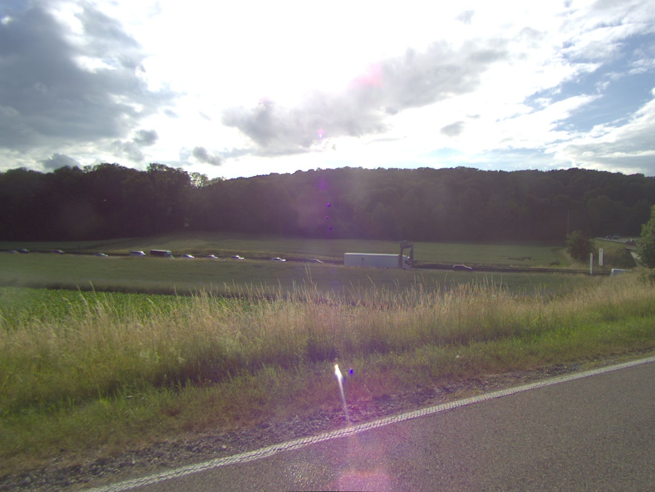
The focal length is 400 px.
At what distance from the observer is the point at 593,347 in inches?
246

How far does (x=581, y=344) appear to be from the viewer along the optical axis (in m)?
6.30

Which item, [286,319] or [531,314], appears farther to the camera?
[531,314]

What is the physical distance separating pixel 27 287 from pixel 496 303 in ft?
119

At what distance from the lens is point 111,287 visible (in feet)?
110

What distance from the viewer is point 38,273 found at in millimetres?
37959

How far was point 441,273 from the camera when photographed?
71.2 meters

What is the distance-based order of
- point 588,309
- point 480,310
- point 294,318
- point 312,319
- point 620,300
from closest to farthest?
point 312,319 → point 294,318 → point 480,310 → point 588,309 → point 620,300

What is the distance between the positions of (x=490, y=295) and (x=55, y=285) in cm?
3848

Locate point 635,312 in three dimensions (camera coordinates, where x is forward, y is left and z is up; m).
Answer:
(10.03, -7.76, -1.61)

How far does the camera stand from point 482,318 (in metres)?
7.60

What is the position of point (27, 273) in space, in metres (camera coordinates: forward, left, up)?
(38.88, 28.64, -2.51)

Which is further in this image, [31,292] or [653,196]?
[653,196]

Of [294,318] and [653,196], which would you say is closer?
[294,318]

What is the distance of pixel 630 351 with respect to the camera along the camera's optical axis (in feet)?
20.3

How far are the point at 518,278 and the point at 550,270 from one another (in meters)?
17.4

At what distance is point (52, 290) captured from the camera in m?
29.4

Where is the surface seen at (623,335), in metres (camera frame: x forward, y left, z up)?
(7.06, -5.25, -1.53)

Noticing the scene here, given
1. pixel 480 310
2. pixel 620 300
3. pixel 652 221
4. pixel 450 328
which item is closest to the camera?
pixel 450 328

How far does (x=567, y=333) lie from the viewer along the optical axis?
6.96 meters

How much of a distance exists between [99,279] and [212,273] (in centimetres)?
3433

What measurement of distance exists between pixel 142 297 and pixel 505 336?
25622 mm

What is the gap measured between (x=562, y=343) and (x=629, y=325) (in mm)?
2432
